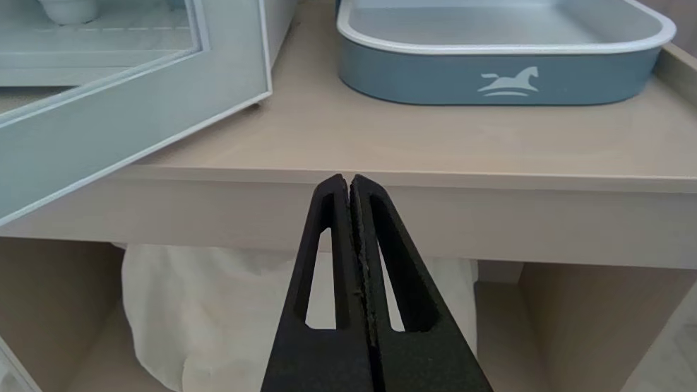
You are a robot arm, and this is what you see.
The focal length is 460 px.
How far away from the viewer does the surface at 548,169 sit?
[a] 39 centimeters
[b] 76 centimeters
a
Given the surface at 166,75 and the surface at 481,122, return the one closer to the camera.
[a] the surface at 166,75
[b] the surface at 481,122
a
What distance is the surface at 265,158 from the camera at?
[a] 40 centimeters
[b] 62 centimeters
a
